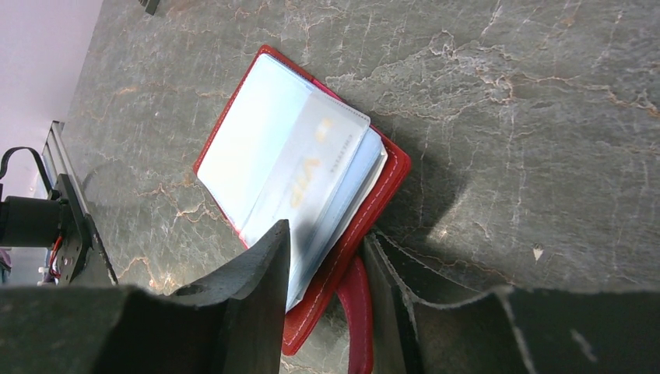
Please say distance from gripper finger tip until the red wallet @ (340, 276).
2.4 centimeters.
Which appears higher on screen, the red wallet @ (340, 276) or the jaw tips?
The jaw tips.
